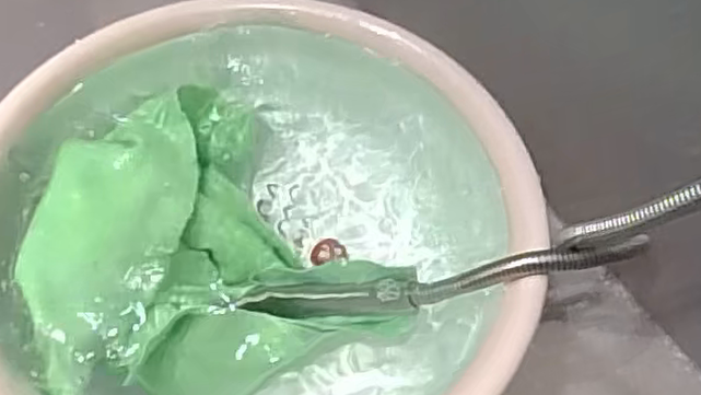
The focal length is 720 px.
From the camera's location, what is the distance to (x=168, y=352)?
44.4 cm

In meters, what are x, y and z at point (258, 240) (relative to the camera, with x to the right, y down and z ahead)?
(-0.064, 0.029, 0.507)

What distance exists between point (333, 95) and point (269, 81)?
0.051 metres

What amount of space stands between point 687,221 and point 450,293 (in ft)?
0.600

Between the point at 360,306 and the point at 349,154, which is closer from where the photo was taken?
the point at 360,306

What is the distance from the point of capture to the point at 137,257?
0.449 m

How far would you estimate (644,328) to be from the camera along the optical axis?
0.582 m

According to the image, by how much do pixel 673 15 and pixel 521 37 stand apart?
0.145 metres

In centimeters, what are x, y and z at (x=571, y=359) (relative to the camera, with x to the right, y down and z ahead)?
(17.0, 12.5, 56.1)

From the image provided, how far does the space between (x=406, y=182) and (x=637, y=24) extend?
1.059 ft

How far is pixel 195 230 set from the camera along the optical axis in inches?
19.06

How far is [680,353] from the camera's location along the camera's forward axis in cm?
57.2

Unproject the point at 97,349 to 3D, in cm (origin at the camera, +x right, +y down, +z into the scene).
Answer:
(-14.5, 8.7, 42.0)

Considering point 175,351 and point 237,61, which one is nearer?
point 175,351

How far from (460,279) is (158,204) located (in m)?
0.200

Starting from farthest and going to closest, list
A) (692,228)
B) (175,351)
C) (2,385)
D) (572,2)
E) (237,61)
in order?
(572,2), (237,61), (692,228), (175,351), (2,385)

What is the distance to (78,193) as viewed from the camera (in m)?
0.471

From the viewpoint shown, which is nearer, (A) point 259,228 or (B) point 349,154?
(A) point 259,228

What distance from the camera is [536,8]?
699 millimetres

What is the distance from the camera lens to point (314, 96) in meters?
0.570

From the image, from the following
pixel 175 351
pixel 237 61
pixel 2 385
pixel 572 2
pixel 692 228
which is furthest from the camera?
pixel 572 2

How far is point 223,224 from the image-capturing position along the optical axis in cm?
49.0

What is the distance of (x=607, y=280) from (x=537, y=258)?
191mm
